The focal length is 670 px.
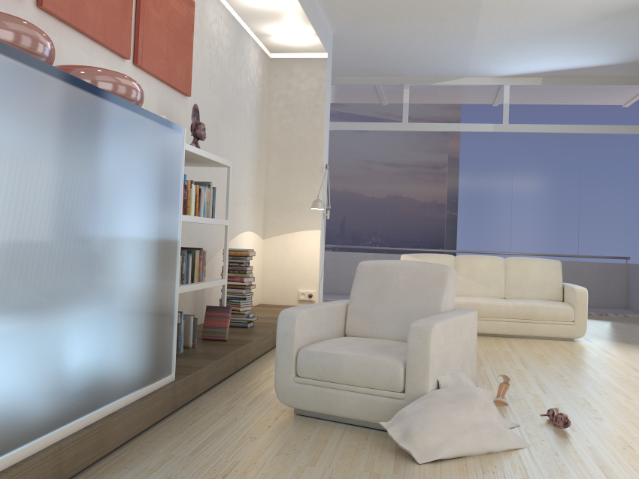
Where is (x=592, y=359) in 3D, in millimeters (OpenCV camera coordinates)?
(2422, 1065, 5899)

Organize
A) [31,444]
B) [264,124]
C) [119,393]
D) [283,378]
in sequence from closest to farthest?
[31,444] < [119,393] < [283,378] < [264,124]

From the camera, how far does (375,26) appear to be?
8019mm

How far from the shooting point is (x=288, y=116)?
8.10m

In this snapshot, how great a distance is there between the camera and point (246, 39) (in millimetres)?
7107

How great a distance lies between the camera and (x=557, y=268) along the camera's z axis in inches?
301

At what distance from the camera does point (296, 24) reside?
700 cm

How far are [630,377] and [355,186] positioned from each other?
11.1m

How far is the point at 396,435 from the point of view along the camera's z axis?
122 inches

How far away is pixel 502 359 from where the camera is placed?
226 inches

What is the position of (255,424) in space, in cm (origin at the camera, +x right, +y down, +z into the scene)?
(-33, 96, 347)

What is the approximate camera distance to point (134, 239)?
3138 millimetres

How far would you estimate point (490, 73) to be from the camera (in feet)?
32.6

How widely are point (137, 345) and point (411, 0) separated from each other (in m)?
5.28

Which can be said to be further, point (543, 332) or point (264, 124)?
point (264, 124)

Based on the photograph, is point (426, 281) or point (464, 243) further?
point (464, 243)

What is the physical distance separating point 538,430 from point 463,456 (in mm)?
702

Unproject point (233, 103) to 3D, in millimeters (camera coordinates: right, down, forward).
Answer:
(-874, -1387, 6761)

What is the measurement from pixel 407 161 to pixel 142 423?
14027mm

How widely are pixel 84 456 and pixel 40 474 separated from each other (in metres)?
0.30

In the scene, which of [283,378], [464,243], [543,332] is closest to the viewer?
[283,378]

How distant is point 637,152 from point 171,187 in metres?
8.47
